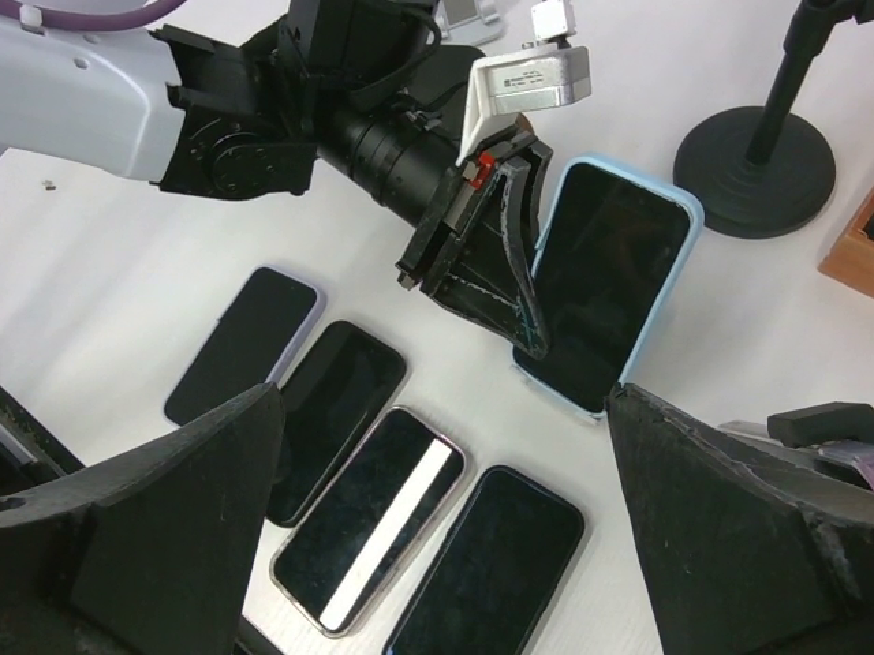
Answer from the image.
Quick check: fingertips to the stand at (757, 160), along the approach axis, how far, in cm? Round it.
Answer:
29
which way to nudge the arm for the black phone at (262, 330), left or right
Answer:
left
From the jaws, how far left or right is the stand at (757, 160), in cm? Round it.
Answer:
right 23
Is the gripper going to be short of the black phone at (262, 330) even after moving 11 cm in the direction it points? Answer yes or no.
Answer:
Yes.
